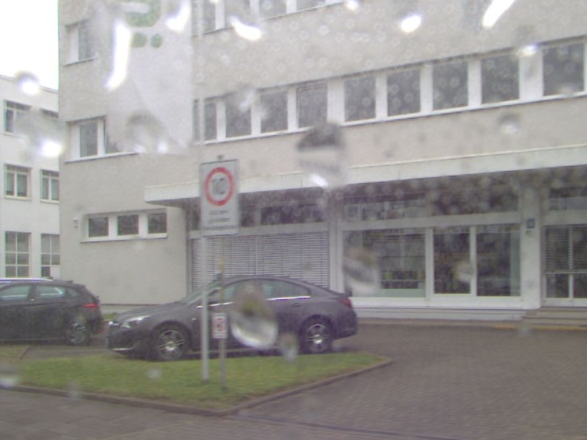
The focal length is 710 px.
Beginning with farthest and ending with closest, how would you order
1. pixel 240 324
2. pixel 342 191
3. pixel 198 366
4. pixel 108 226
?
pixel 108 226
pixel 342 191
pixel 240 324
pixel 198 366

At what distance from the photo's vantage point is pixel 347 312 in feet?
44.5

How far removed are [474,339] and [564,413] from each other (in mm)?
8291

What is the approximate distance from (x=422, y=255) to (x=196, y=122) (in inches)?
522

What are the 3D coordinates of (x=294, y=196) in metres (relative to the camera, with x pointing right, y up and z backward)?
(0.05, 0.67, -22.04)

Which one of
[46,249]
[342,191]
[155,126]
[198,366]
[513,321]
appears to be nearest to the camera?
[155,126]

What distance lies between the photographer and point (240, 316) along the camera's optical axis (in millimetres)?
12776

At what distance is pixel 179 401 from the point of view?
326 inches

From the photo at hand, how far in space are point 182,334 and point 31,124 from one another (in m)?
35.2

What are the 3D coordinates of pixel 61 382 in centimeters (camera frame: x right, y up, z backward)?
(-312, -212, -957)

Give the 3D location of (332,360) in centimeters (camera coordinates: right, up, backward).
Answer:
(64, -226, -1180)

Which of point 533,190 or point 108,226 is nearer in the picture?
point 533,190

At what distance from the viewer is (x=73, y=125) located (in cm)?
2878

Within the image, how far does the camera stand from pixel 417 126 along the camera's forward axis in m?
20.9

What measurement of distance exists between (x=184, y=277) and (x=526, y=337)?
13180 mm

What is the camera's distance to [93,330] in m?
17.2

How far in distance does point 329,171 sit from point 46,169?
29026 millimetres

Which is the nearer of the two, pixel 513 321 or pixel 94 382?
pixel 94 382

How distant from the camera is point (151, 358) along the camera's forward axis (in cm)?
1314

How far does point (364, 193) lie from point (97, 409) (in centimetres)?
1422

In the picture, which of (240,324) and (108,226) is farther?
(108,226)

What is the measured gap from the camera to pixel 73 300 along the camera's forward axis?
16928 millimetres

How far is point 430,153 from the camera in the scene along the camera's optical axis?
2063 centimetres
